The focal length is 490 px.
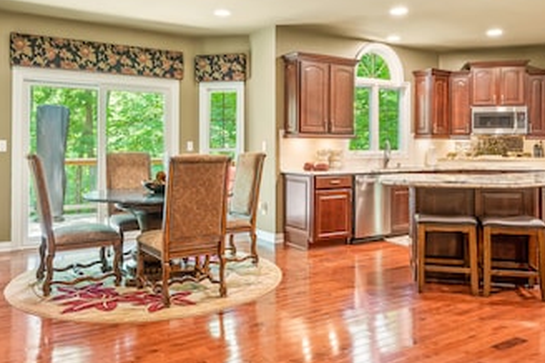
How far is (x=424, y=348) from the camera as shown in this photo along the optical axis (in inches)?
113

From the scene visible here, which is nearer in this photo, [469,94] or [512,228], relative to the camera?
[512,228]

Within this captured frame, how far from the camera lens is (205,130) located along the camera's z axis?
6.30 m

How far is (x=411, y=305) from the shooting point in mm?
3625

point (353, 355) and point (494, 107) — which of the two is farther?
point (494, 107)

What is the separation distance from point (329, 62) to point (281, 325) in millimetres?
3676

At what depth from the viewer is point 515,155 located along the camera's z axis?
7153 millimetres

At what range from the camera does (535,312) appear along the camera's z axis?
11.5 feet

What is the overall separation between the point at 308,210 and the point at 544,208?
2337mm

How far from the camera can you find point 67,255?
16.9 ft

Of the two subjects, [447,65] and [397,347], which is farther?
[447,65]

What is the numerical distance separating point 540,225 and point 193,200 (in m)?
2.60

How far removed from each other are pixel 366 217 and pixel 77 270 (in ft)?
10.5

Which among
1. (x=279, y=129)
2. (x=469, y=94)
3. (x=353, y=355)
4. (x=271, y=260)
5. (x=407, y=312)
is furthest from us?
(x=469, y=94)

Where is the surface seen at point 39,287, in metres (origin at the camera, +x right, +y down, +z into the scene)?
(-1.86, 0.83, 4.03)

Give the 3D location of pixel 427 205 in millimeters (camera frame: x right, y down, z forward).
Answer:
(1317, 193, 4187)

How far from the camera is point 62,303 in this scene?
11.8ft

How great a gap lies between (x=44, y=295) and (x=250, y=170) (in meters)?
2.08

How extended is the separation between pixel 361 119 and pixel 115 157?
134 inches

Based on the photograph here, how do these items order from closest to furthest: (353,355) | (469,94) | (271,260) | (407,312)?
1. (353,355)
2. (407,312)
3. (271,260)
4. (469,94)

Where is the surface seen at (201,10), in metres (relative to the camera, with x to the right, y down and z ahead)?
(-0.75, -1.82, 5.11)

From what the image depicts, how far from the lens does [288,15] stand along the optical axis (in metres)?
5.34

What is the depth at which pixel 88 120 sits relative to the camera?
5777 millimetres
